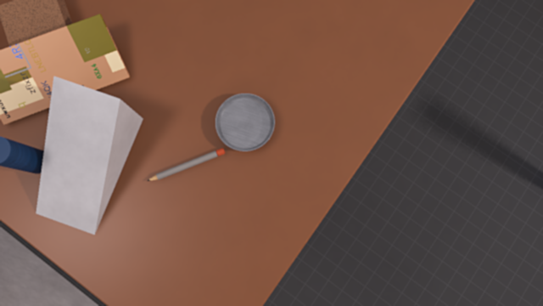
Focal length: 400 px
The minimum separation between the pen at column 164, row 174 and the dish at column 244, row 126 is 0.006 meters.
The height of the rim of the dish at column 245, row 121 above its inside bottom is 0.010 meters.
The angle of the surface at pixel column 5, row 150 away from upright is 88°.
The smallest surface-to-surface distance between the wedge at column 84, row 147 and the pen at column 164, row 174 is 0.037 meters.
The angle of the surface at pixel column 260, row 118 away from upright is 90°.
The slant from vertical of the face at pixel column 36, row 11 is 90°.
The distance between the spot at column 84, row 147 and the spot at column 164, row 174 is 0.097 meters.
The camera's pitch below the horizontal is 80°.
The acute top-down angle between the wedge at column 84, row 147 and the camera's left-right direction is 71°.
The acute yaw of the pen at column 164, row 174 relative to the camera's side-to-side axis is 22°.
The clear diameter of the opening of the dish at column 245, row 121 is 0.074 meters.
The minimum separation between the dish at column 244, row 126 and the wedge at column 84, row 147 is 0.096 meters.
